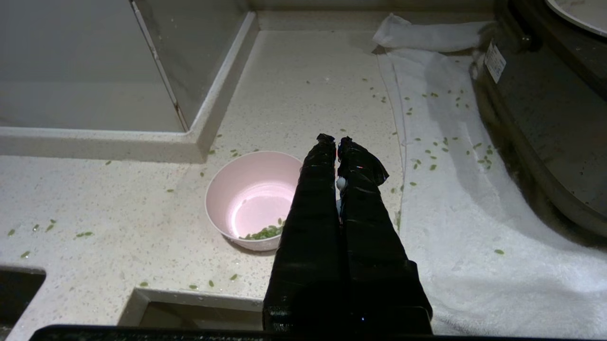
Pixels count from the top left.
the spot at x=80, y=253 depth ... 34.8 cm
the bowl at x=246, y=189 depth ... 39.1 cm
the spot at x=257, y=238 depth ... 34.5 cm
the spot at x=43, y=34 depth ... 32.0 cm
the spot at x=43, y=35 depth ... 32.1 cm
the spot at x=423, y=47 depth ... 58.8 cm
